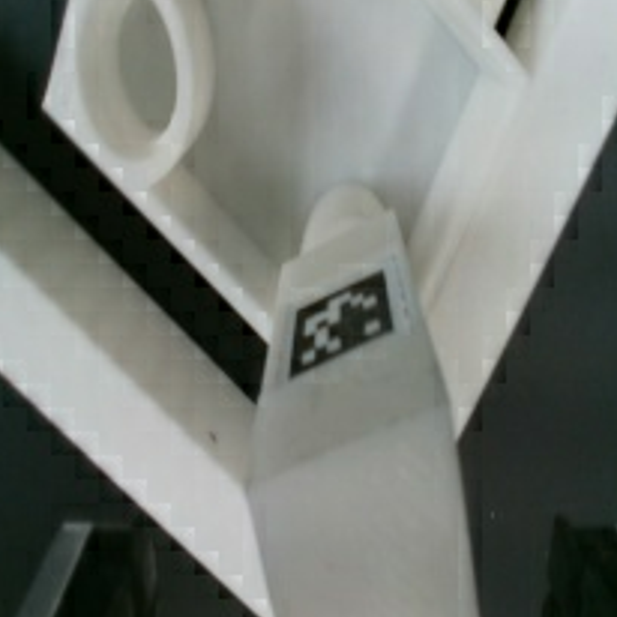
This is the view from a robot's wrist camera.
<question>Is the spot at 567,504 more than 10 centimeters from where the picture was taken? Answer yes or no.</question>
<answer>Yes</answer>
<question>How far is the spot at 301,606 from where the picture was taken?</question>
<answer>~7.6 centimeters</answer>
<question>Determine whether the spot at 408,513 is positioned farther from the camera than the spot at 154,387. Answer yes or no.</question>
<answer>No</answer>
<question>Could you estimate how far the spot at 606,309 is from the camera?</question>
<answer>~15.8 centimeters</answer>
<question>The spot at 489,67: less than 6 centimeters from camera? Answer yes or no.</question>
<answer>No</answer>
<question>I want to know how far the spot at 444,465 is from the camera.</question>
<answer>~6.9 centimeters</answer>
